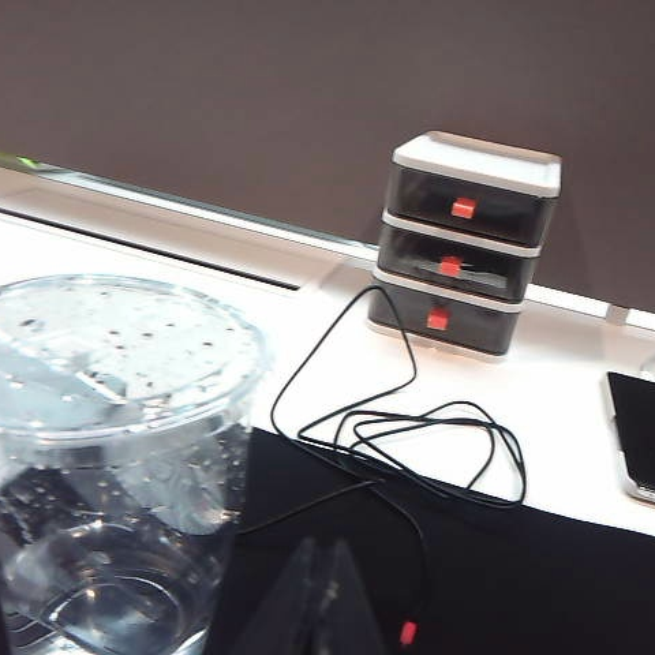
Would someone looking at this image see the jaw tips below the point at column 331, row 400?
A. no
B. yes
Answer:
B. yes
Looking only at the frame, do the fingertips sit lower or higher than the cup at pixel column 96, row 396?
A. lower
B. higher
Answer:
A. lower
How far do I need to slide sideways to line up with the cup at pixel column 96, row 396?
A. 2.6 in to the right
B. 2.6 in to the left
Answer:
B. 2.6 in to the left
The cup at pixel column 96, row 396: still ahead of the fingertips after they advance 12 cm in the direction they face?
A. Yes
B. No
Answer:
B. No
